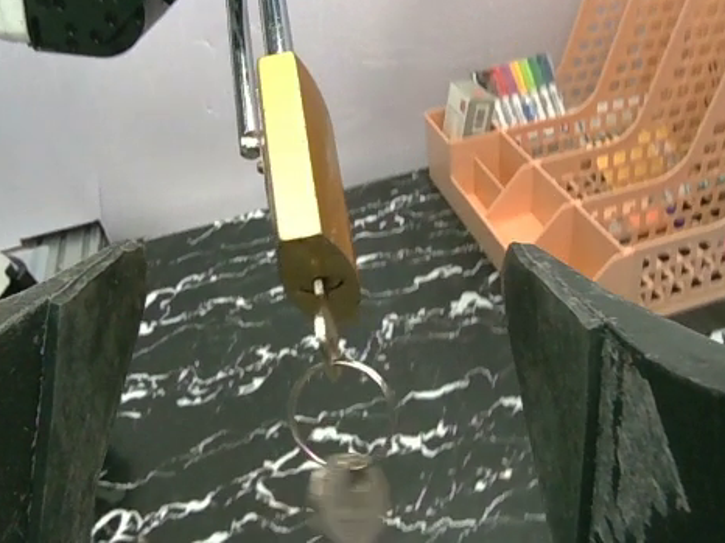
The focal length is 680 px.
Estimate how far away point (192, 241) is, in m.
0.80
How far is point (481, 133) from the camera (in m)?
0.76
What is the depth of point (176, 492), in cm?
51.7
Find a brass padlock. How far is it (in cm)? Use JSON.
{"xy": [304, 176], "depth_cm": 13.6}
